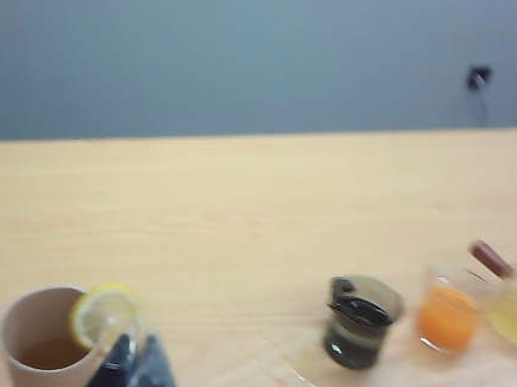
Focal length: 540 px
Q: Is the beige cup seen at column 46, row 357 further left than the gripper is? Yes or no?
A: yes
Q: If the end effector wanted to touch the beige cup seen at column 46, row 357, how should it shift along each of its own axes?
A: left 10.4 cm, then down 27.9 cm, then forward 22.8 cm
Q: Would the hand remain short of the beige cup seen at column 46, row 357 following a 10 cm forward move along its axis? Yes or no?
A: yes
